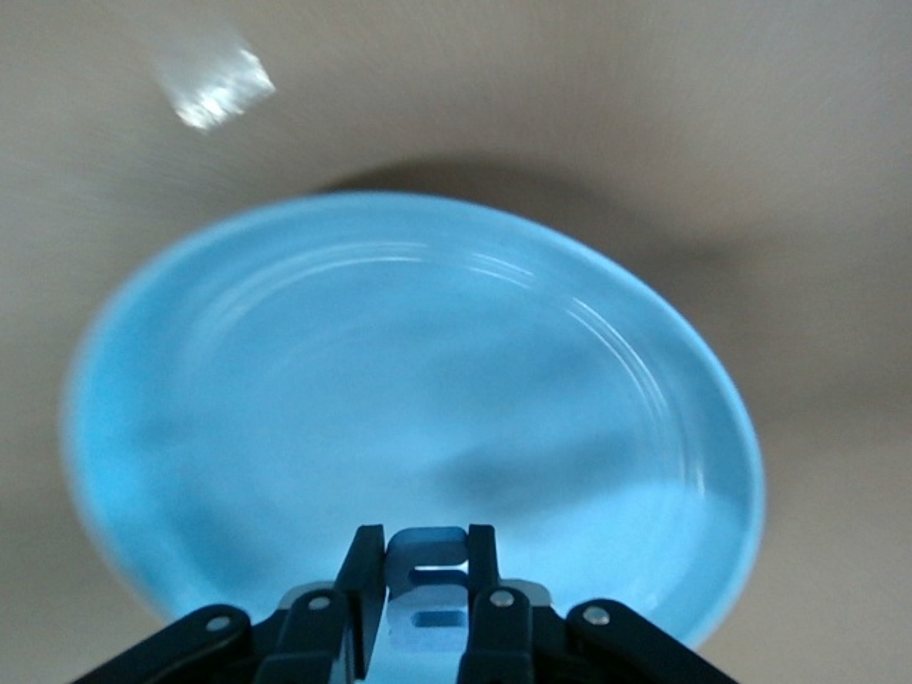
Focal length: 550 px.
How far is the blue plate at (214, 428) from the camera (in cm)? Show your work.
Physical span ≈ 21.2 cm
Edge pixels: (66, 395), (752, 431)
Span in pixels = √((752 − 66)² + (431 − 395)²) = 687 px
Distance from the camera = focal length × physical span ÷ span in pixels = 550 × 21.2 ÷ 687 = 17.0 cm
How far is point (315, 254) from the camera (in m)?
0.141
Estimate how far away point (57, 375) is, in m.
0.181
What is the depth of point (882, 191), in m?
0.134
